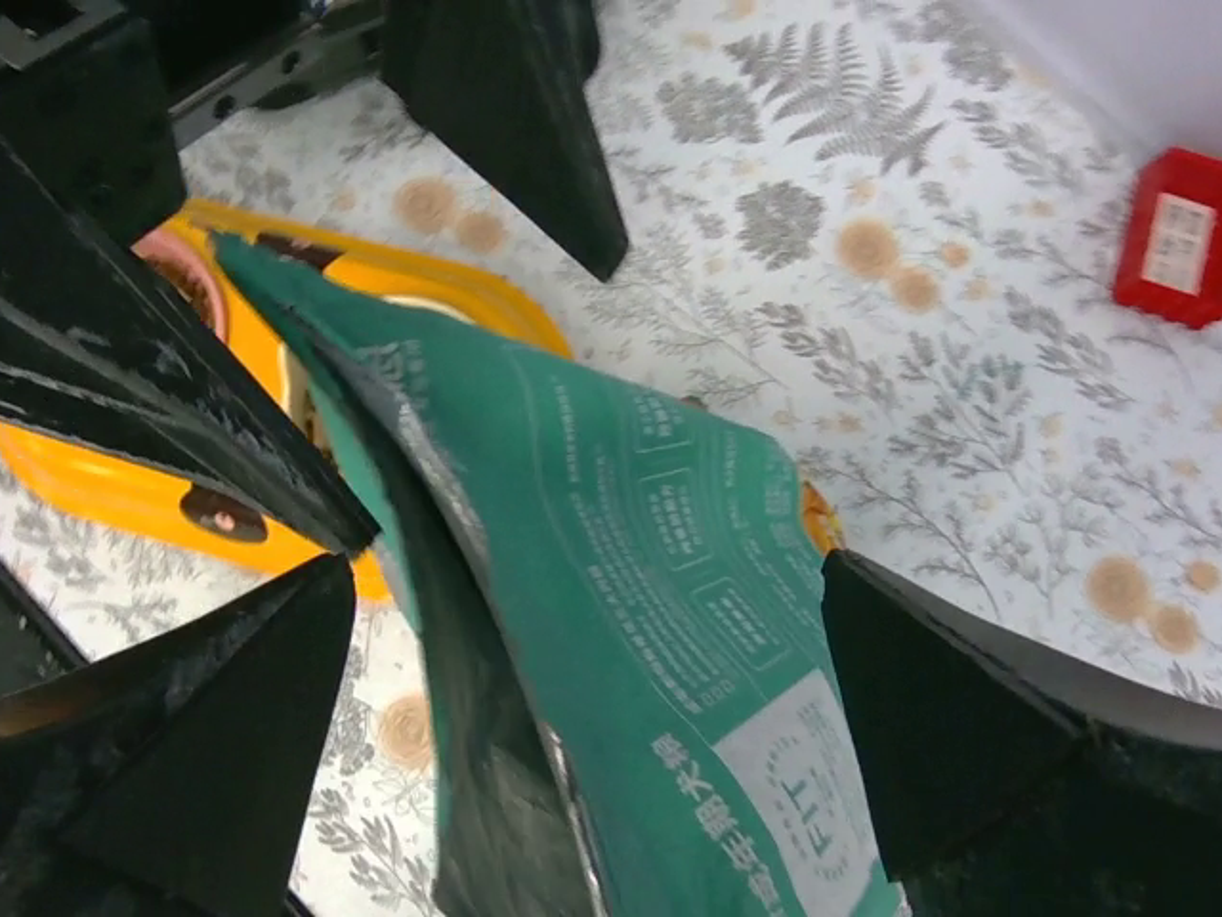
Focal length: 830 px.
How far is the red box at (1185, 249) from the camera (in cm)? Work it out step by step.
Actual span ≈ 10.8 cm
Edges: (1169, 318), (1209, 157)
Apparent span = √((1209 - 1169)² + (318 - 157)²) = 166 px
Depth = focal length · actual span / apparent span = 830 · 10.8 / 166 = 54.0 cm
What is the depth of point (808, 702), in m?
0.243
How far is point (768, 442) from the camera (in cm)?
31.0
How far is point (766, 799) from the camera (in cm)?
20.7
